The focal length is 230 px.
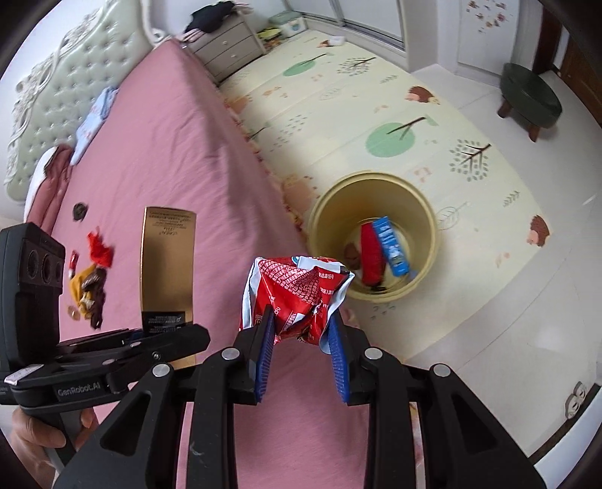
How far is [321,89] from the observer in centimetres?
91.5

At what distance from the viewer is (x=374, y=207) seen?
2.085ft

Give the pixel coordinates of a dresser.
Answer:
[225, 49]

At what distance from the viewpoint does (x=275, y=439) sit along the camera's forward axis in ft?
0.634

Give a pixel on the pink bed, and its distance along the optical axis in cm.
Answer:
(169,158), 36.9 cm

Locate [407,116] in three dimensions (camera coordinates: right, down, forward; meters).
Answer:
(0.444, -0.559, 0.749)

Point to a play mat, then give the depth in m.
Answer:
(376,94), 0.815 m

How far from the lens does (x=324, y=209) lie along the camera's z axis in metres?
0.524

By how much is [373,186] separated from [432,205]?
0.305 meters

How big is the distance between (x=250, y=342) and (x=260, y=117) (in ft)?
3.799

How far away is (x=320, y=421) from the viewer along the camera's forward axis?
7.70 inches

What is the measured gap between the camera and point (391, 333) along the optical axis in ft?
2.131

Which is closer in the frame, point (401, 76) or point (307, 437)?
point (307, 437)

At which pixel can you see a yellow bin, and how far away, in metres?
(425, 217), 0.451 metres

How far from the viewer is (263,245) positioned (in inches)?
11.76

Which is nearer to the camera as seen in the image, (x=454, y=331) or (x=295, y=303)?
(x=295, y=303)

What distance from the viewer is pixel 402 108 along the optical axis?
2.506ft

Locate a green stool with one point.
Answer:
[530, 94]

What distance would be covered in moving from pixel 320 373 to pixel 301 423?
63 millimetres

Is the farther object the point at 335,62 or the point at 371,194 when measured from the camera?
the point at 335,62

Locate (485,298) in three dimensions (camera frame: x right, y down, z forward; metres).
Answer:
(0.604, 0.147, 0.557)

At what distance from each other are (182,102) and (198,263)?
0.441 meters
